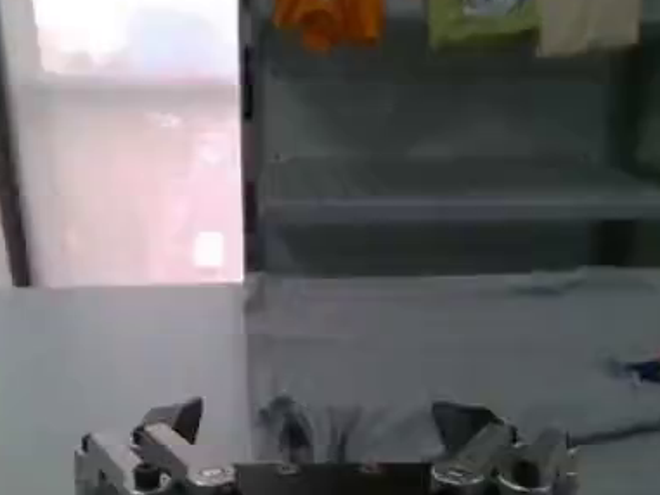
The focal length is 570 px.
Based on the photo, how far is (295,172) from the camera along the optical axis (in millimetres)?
1297

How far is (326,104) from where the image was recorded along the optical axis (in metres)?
1.386

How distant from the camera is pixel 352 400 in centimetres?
36.7

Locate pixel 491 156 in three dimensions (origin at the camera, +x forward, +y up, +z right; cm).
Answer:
(148.0, 22.6, 40.1)

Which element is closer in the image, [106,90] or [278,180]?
[278,180]

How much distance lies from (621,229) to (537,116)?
0.362 metres

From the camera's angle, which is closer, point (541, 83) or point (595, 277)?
point (595, 277)

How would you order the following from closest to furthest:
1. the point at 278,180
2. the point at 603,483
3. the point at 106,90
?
the point at 603,483, the point at 278,180, the point at 106,90

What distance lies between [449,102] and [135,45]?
32.44 inches

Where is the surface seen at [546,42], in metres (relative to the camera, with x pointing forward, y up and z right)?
(1.031, 0.353, 0.371)

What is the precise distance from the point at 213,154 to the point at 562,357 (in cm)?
131.0

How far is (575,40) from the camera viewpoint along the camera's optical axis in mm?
1044

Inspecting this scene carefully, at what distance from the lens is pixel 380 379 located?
39.1 cm

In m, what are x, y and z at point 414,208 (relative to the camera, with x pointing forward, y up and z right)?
(1.083, 0.071, 0.155)

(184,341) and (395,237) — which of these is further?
(395,237)

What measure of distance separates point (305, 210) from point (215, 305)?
57.6 cm

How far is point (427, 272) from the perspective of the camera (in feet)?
4.967

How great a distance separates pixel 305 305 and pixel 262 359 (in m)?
0.101

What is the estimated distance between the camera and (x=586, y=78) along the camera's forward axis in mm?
1453

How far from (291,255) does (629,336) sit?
104.8 centimetres

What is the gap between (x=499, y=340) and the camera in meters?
0.452

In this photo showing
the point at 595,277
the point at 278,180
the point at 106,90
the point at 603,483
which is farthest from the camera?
the point at 106,90

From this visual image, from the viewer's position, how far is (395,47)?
1.363m
